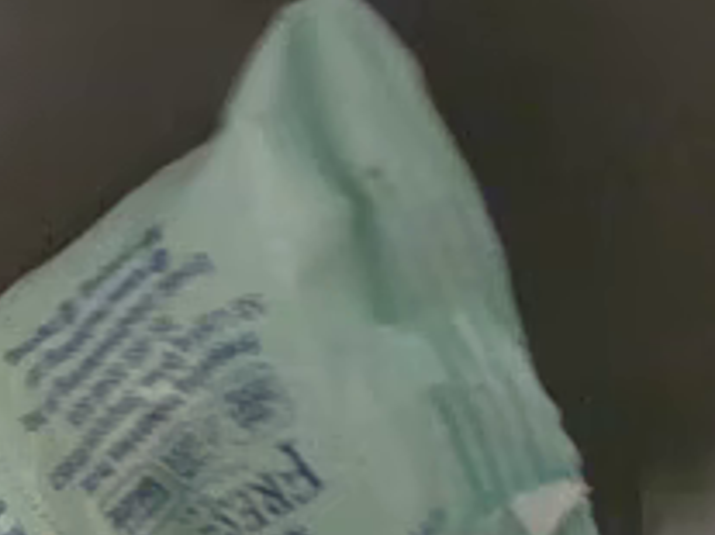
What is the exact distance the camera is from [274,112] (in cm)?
8.8

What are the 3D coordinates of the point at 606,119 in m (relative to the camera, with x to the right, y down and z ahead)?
(0.020, -0.012, 0.096)

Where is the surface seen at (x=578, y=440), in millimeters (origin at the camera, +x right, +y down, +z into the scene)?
(20, 16, 102)

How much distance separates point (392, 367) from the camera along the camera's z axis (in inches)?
3.33

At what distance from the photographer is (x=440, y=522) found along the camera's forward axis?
85mm

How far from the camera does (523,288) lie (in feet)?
0.324

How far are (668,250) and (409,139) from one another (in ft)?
0.086

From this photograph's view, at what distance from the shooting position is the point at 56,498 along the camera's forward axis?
85mm

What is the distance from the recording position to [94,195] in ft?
0.314

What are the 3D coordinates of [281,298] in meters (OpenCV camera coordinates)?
(-0.006, 0.002, 0.084)

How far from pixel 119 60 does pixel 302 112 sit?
16mm

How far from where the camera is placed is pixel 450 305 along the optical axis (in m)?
0.087

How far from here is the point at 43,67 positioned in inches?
3.64

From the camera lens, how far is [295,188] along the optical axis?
8.6 centimetres

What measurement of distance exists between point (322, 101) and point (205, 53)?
0.46 inches

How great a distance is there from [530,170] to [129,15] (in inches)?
1.38

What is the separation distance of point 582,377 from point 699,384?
0.034 feet
